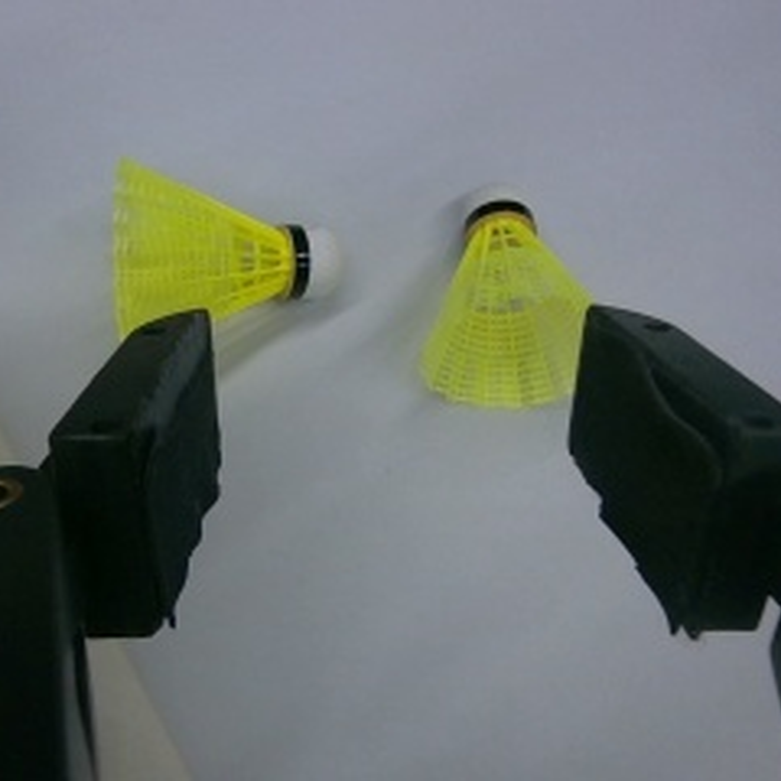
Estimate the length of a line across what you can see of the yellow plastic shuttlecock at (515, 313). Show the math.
True size ≈ 6.2 cm
Opposite edges: (488, 404), (538, 239)
Size in the image = √((538 - 488)² + (404 - 239)²) = 172 px
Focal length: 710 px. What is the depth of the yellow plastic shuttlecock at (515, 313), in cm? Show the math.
Distance = focal length × true size / size in the image = 710 × 6.2 / 172 = 25.6 cm
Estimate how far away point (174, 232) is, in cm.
21.9
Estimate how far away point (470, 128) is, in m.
0.301
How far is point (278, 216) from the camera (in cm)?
28.0
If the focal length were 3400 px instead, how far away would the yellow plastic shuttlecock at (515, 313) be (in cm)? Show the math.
Distance = focal length × true size / size in the image = 3400 × 6.2 / 172 = 122.6 cm
